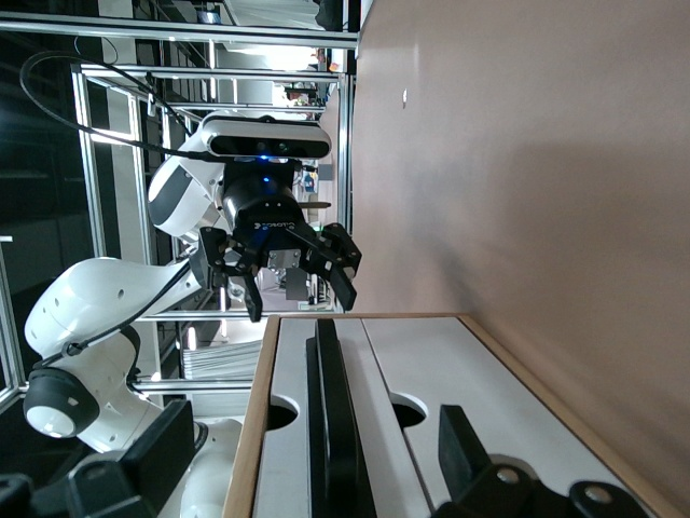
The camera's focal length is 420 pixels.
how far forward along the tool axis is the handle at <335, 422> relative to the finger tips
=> around 34 millimeters
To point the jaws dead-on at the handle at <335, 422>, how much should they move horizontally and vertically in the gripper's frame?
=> 5 millimeters right / 22 millimeters down
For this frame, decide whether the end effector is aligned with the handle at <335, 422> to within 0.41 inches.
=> no
